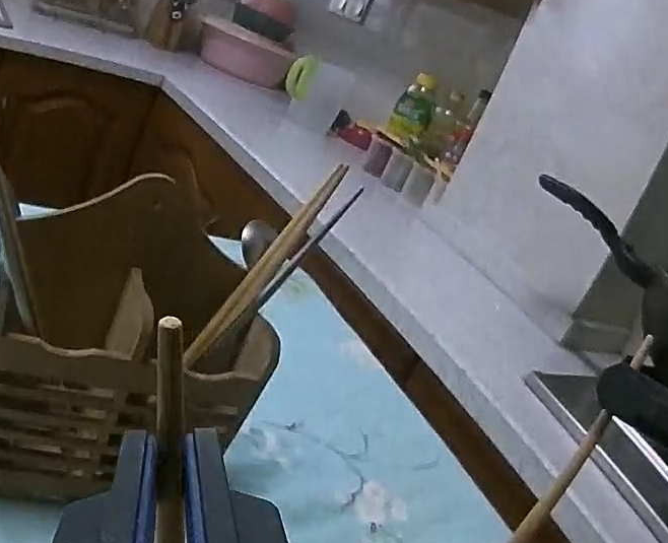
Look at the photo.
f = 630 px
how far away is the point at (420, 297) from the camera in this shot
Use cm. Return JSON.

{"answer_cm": 76.2}

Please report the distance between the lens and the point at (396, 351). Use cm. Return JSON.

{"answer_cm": 71.7}

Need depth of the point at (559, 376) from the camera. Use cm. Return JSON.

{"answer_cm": 72.3}

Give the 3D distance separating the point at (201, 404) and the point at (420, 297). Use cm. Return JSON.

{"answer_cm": 48.6}

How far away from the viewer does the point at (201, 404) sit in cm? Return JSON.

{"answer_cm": 31.0}

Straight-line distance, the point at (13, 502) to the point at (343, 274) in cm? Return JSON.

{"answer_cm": 54.6}

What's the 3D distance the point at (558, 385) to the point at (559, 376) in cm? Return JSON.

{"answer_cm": 3.2}

